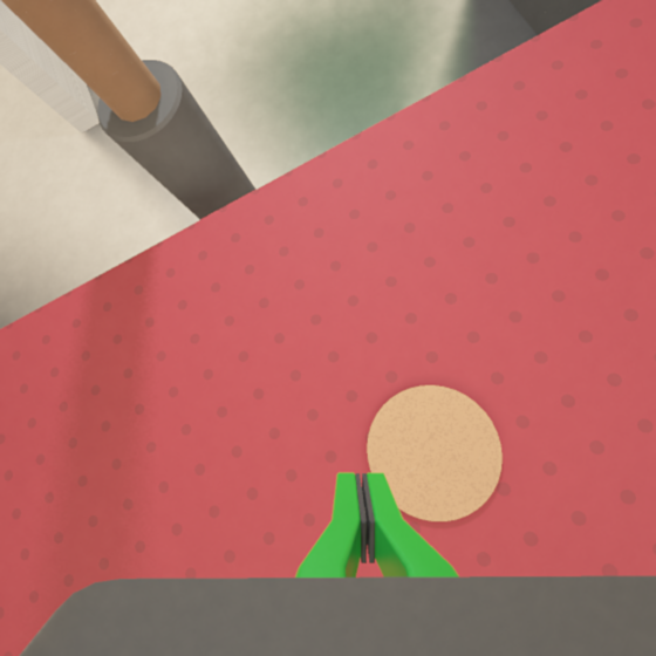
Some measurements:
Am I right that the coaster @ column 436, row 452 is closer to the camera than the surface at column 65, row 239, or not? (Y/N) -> Y
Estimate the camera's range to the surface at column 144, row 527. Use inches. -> Approx. 12.0 inches
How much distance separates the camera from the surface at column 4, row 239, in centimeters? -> Approx. 132.6 centimeters
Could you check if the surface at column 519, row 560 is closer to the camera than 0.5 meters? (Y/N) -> Y
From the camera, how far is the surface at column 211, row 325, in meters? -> Approx. 0.327 meters
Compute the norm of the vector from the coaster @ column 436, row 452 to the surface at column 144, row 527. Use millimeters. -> Approx. 233 millimeters
